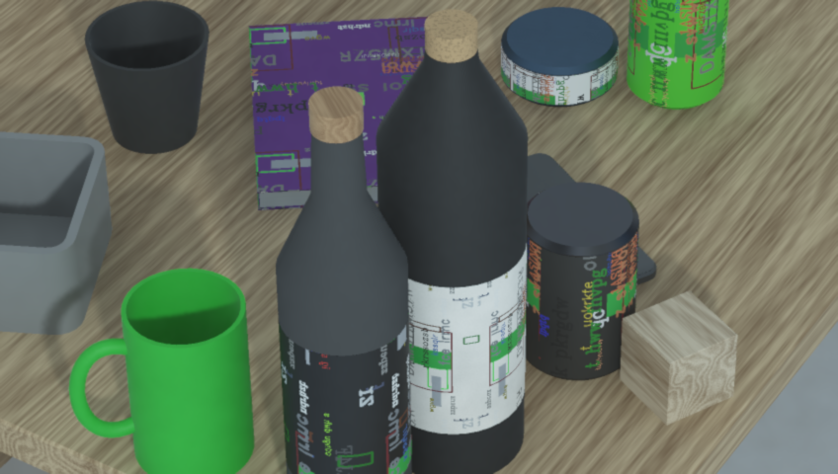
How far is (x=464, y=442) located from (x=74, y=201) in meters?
0.373

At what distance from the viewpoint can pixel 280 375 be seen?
190.3cm

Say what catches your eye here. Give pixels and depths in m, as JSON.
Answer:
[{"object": "bottle", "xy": [343, 312], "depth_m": 1.668}]

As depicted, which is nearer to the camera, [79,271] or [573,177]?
[79,271]

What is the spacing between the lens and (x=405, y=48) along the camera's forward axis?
2.161m

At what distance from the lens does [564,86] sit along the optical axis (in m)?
2.113

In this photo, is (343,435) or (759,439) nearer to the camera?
(343,435)

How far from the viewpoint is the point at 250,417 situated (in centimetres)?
182.7

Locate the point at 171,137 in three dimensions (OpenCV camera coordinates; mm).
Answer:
(-174, -70, 2084)

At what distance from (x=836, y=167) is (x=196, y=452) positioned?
1.753ft

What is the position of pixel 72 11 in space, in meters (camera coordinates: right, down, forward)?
(-0.262, -0.170, 2.233)

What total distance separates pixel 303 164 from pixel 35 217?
0.619 feet

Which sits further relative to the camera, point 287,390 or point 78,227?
point 78,227

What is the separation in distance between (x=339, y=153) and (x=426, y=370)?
0.645 ft

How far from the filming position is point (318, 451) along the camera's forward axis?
173.9 centimetres

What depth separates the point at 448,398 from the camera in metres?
1.780

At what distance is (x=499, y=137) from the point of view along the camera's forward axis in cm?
168.4

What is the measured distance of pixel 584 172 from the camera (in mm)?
2068
